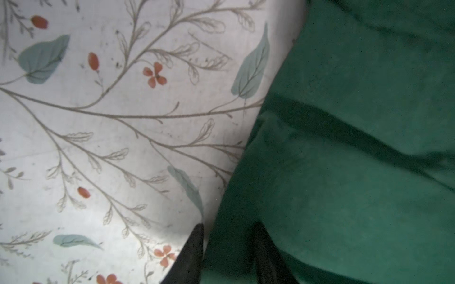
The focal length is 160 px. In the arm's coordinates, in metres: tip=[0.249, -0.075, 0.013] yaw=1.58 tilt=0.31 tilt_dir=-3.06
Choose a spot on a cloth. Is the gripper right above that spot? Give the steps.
Cloth: at (343, 178)
Where the gripper would land: (226, 234)
Offset right in the picture ≈ 0.063 m
Offset up in the picture ≈ 0.033 m
Picture right, in the arm's axes = (cos(yaw), sin(yaw)) = (cos(1.58), sin(1.58)) = (-0.009, 1.000)
Picture up, in the arm's axes = (-sin(yaw), cos(yaw)) = (-1.000, -0.009)
Move = offset right * picture right + offset up * picture up = 0.063 * (-0.009, 1.000) + 0.033 * (-1.000, -0.009) = (-0.034, 0.063) m
Goal = tip + move = (0.249, -0.075) + (-0.034, 0.063) = (0.215, -0.012) m
Length of the move = sqrt((-0.034)^2 + 0.063^2) = 0.072 m
Lined up (within 0.02 m)? 0.072 >= 0.02, so no
